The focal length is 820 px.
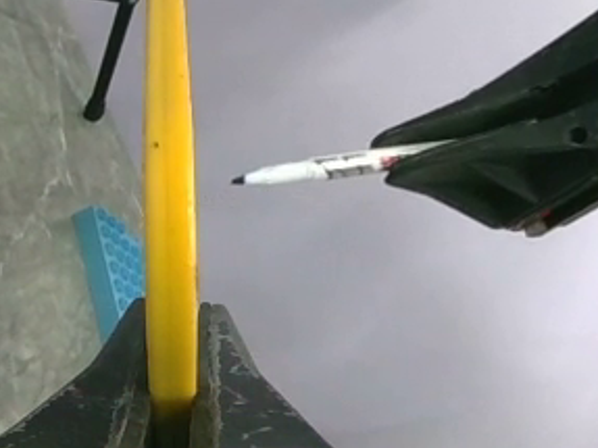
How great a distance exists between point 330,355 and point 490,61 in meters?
0.338

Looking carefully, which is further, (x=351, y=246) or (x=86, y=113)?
(x=351, y=246)

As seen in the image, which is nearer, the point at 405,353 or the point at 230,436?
the point at 230,436

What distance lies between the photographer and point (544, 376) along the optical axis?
83.8cm

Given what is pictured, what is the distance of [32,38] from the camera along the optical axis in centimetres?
70.7

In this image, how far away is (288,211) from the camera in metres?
0.853

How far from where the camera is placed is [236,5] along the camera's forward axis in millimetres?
848

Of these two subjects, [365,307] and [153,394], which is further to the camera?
[365,307]

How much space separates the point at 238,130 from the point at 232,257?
0.134 m

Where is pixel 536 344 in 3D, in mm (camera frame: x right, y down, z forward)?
(235, 120, 837)

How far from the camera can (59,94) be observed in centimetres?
71.0

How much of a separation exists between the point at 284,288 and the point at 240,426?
77.1 centimetres

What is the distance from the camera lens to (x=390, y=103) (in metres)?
0.840

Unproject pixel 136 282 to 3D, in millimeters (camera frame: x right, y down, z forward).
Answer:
(-130, 46, 644)

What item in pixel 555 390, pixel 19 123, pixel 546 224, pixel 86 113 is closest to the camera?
pixel 546 224

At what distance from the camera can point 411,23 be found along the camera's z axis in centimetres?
83.4

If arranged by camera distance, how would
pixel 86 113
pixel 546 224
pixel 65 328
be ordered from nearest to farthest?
pixel 546 224 < pixel 65 328 < pixel 86 113

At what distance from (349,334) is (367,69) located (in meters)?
0.272

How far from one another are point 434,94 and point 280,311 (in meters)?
0.271

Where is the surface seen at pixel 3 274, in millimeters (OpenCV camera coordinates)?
(-183, 31, 490)

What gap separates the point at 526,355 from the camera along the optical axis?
838 mm

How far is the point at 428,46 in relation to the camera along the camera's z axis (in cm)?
83.4

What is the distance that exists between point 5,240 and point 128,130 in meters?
0.368
